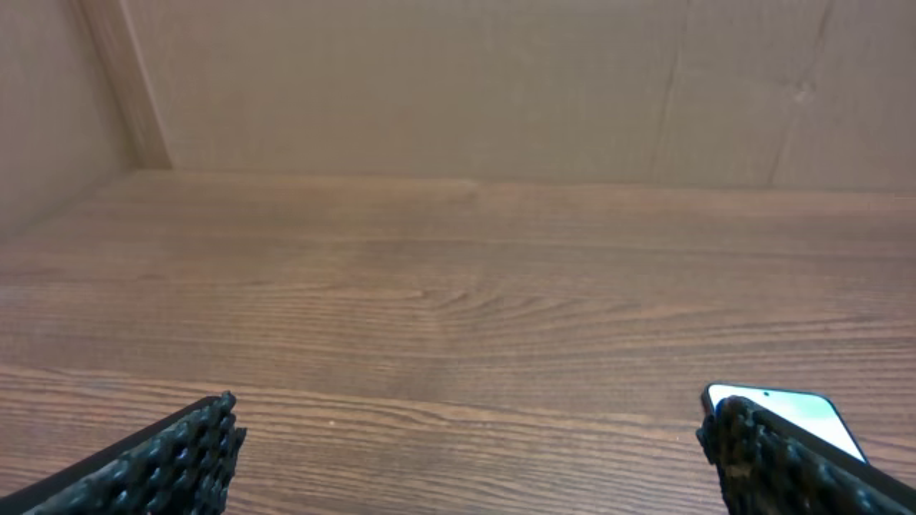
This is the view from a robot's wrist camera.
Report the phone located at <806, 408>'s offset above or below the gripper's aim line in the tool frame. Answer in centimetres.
down: 13.7
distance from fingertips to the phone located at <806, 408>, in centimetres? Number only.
29.4
